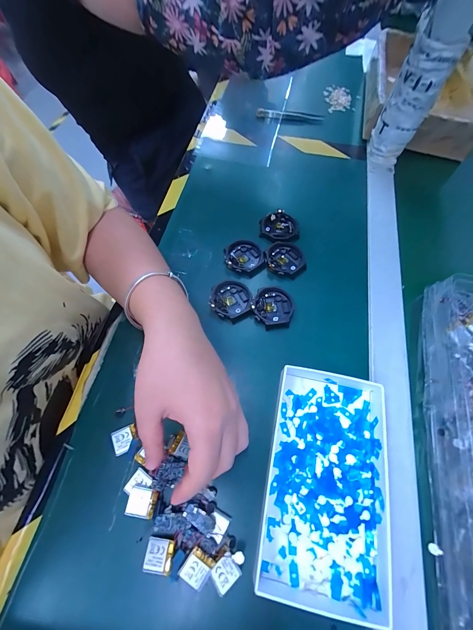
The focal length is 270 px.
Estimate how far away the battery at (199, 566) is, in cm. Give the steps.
Edges: (207, 554), (187, 583)
Actual size ≈ 2.8 cm
Apparent size = √((207 - 187)² + (583 - 554)²) = 35 px
Distance = focal length × actual size / apparent size = 270 × 2.8 / 35 = 21.6 cm
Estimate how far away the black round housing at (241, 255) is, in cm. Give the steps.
Edges: (224, 257), (264, 257)
Actual size ≈ 5.3 cm
Apparent size = 264 - 224 = 40 px
Distance = focal length × actual size / apparent size = 270 × 5.3 / 40 = 35.8 cm
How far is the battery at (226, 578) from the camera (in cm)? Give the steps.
Edges: (236, 562), (214, 586)
Actual size ≈ 2.6 cm
Apparent size = √((236 - 214)² + (586 - 562)²) = 33 px
Distance = focal length × actual size / apparent size = 270 × 2.6 / 33 = 21.3 cm
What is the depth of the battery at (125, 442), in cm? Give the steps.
Edges: (112, 445), (136, 434)
Actual size ≈ 2.6 cm
Apparent size = √((136 - 112)² + (445 - 434)²) = 26 px
Distance = focal length × actual size / apparent size = 270 × 2.6 / 26 = 27.0 cm
